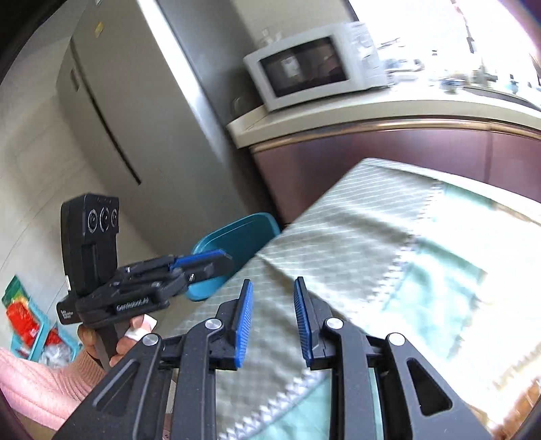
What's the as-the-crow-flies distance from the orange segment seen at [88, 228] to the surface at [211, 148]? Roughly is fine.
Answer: not found
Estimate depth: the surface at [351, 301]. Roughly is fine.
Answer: ~7 inches
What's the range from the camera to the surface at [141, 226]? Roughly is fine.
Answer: ~41 inches
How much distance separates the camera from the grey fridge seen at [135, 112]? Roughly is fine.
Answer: ~20 inches
